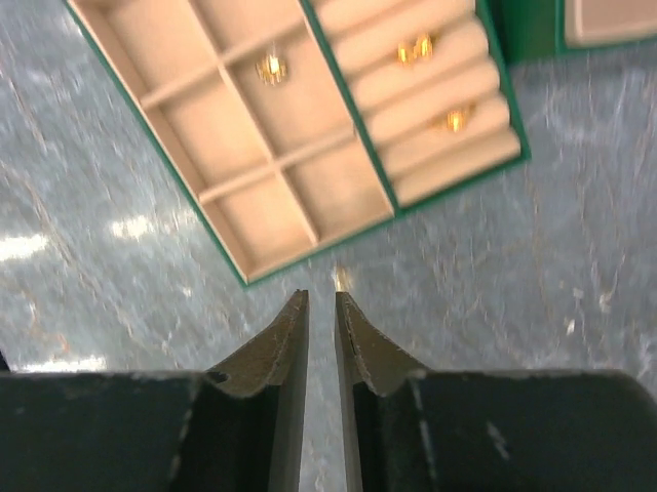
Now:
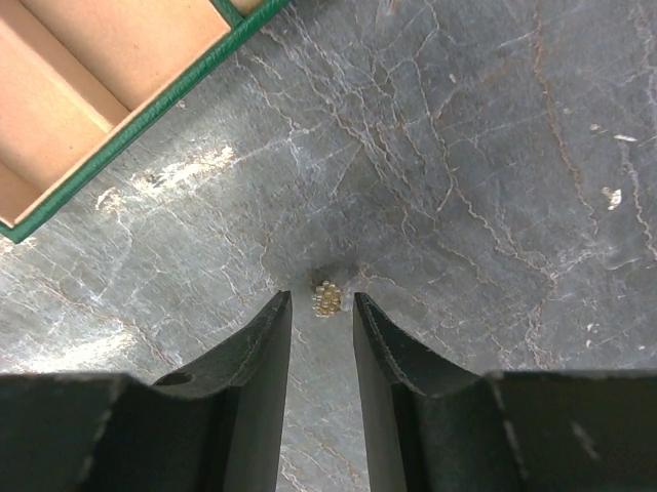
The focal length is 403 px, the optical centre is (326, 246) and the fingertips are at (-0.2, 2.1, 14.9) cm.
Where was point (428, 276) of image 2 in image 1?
[453, 352]
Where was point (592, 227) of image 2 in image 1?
[556, 340]
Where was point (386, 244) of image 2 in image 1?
[432, 328]
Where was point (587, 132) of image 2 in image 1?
[557, 287]
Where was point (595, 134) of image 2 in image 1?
[561, 289]
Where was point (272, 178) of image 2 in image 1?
[377, 278]
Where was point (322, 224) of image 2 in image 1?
[398, 309]
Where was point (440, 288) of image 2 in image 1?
[459, 362]
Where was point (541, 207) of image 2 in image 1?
[526, 324]
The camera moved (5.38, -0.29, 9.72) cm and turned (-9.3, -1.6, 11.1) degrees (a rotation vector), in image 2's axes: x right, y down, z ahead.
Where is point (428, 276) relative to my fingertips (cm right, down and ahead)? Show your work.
Same point in image 1: (453, 352)
Lens distortion: small
Corrected for the turn = (453, 352) rotated by (9.3, 1.6, -11.1) degrees = (474, 259)
Disparity in x = 474 - 428 = 46 px
Pixels from centre = 474 - 326 = 148 px
Depth = (focal length × move right - pixels from centre × move ahead) / disparity = (403 × 5.38 - 148 × 9.72) / 46 = (2168.14 - 1438.56) / 46 = 729.58 / 46 = 15.9 cm
Right of the camera = (x - centre x) × depth / focal length = (428 - 326) × 15.9 / 403 = 4.0 cm
Down from the camera = (y - centre y) × depth / focal length = (276 - 246) × 15.9 / 403 = 1.2 cm
Offset = (right, down, depth) - fingertips = (4.0, 1.2, 15.9) - (-0.2, 2.1, 14.9) = (4.2, -0.9, 1.0) cm
Between the fingers? maybe
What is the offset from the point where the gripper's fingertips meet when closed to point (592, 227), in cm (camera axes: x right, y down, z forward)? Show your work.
Same point in image 1: (556, 340)
Lens distortion: small
Corrected for the turn = (556, 340) rotated by (9.3, 1.6, -11.1) degrees = (575, 228)
Disparity in x = 575 - 592 = -17 px
Pixels from centre = 575 - 326 = 249 px
Depth = (focal length × move right - pixels from centre × move ahead) / disparity = (403 × 5.38 - 249 × 9.72) / (-17) = (2168.14 - 2420.28) / (-17) = -252.14 / (-17) = 14.8 cm
Right of the camera = (x - centre x) × depth / focal length = (592 - 326) × 14.8 / 403 = 9.8 cm
Down from the camera = (y - centre y) × depth / focal length = (227 - 246) × 14.8 / 403 = -0.7 cm
Offset = (right, down, depth) - fingertips = (9.8, -0.7, 14.8) - (-0.2, 2.1, 14.9) = (10.0, -2.8, -0.1) cm
Between the fingers? no
